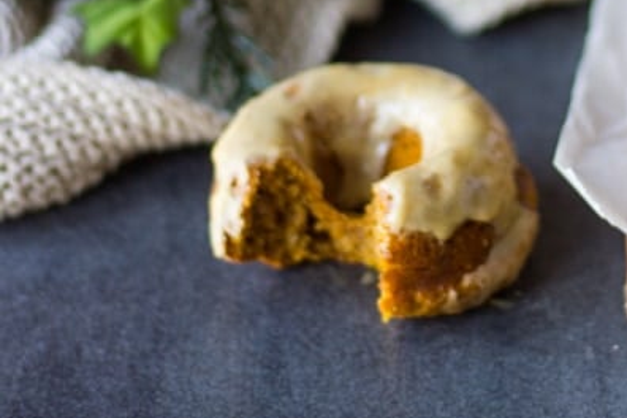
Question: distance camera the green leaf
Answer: Approximately 74.4 centimeters.

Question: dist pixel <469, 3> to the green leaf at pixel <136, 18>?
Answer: Approximately 9.2 centimeters.

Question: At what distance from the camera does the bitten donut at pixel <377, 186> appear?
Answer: Approximately 67.6 centimeters.

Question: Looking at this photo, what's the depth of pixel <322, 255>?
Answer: Approximately 70.2 centimeters.

